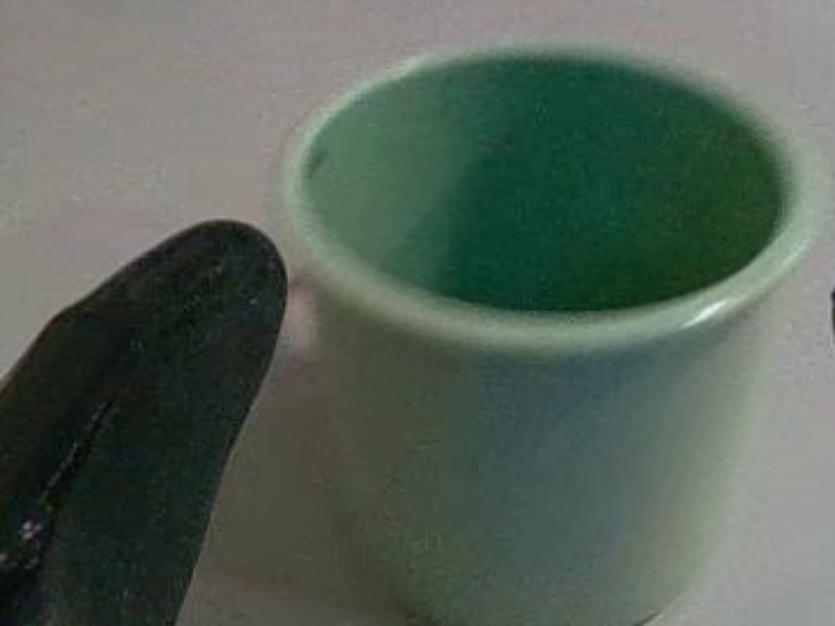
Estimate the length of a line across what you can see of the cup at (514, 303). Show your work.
Actual span ≈ 11.3 cm
Opposite edges: (407, 613), (602, 52)
Span in pixels = √((602 - 407)² + (613 - 52)²) = 594 px
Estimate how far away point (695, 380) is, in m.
0.14
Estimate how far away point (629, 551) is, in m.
0.15
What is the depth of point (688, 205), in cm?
18.0
